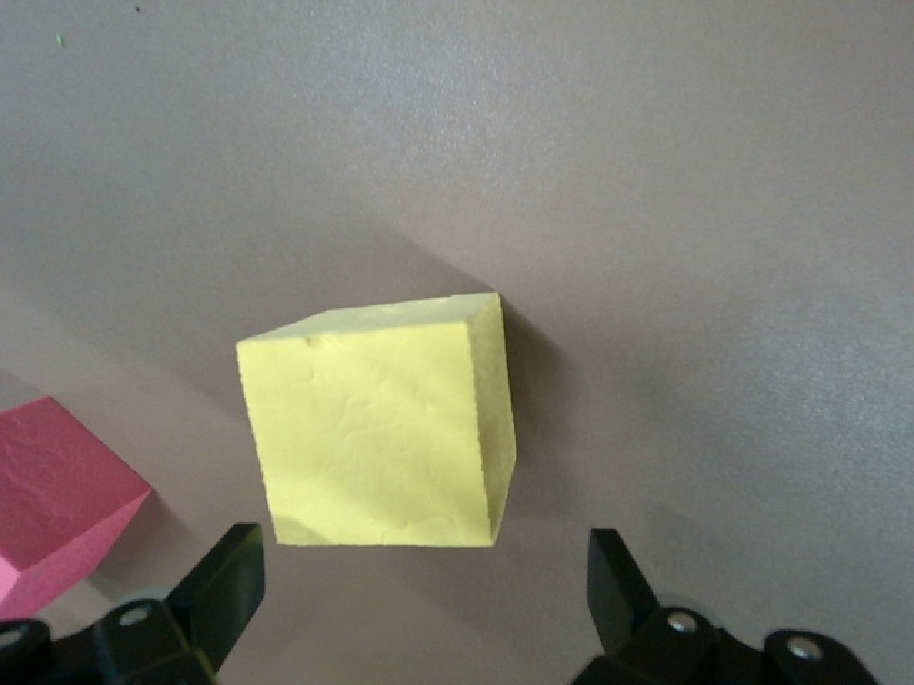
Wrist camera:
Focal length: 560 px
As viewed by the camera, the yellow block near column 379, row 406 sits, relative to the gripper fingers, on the left.
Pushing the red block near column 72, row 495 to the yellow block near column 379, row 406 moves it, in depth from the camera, closer
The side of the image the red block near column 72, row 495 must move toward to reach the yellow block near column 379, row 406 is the right.
